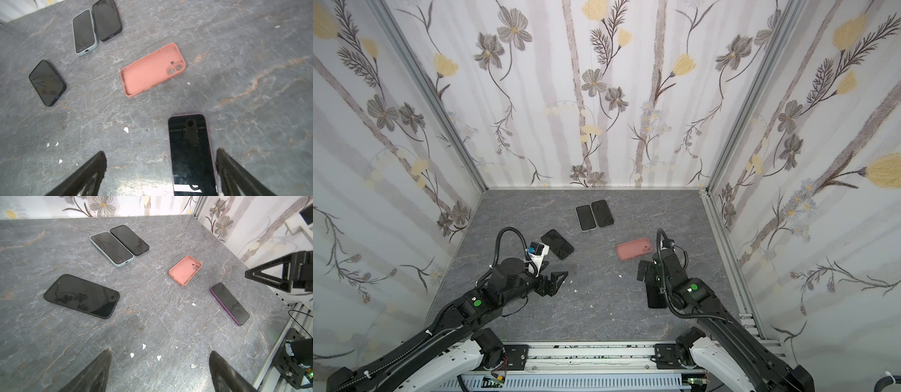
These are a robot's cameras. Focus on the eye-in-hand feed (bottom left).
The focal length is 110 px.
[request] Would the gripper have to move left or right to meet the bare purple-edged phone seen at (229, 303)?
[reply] The bare purple-edged phone seen at (229, 303)? right.
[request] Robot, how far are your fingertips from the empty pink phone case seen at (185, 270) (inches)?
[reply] Around 14.1 in to the empty pink phone case seen at (185, 270).
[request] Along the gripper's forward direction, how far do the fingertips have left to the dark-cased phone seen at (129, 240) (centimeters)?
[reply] Around 38.9 cm forward.
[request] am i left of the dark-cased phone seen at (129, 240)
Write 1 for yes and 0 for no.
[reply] 0
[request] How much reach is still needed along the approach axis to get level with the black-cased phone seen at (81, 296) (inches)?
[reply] About 6.9 in along the axis.
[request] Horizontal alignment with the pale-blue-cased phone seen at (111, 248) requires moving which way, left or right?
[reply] Looks like left.
